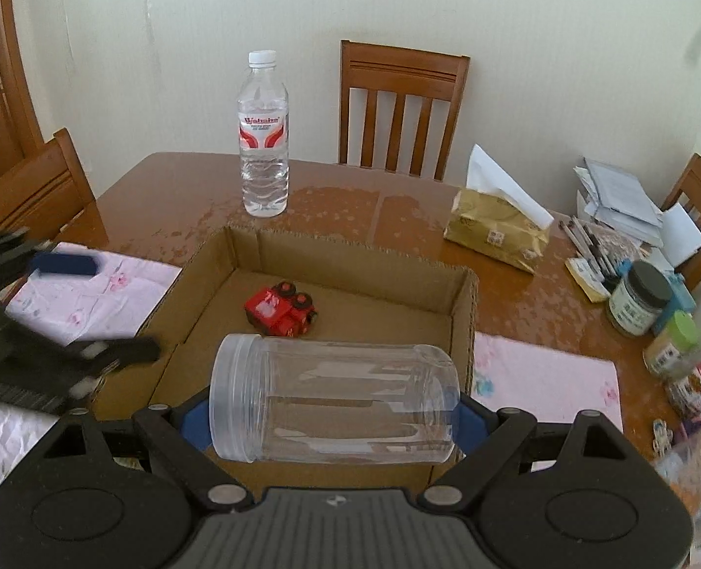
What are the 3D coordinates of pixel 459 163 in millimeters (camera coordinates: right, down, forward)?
(379, -421, 1185)

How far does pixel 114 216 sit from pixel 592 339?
691 mm

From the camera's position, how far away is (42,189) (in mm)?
439

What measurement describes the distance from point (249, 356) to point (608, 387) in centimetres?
38.9

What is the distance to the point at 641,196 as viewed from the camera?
34.65 inches

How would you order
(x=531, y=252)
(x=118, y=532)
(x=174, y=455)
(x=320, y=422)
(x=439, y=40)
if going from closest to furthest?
(x=118, y=532) < (x=174, y=455) < (x=320, y=422) < (x=531, y=252) < (x=439, y=40)

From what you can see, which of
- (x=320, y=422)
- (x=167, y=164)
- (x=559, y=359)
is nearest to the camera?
(x=320, y=422)

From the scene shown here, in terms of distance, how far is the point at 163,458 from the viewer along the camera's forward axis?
0.062 meters

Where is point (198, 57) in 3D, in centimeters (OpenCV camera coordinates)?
(-53.1, -82.4, 104.3)

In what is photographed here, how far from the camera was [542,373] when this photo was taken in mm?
331

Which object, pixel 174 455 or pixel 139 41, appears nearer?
pixel 174 455

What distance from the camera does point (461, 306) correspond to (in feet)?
1.065

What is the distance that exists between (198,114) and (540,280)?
1.306 meters

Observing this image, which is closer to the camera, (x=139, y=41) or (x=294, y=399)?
(x=294, y=399)

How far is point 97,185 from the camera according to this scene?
1.535 m

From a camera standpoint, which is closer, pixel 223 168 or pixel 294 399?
pixel 294 399

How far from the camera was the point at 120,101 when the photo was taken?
1191 mm

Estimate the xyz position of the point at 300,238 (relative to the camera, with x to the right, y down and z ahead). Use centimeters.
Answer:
(-4.8, -4.4, 34.6)

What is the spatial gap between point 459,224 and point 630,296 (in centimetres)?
24.0

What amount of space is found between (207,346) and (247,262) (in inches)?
4.14

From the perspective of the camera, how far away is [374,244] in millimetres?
456

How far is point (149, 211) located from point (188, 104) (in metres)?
0.957

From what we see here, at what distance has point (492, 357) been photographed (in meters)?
0.344
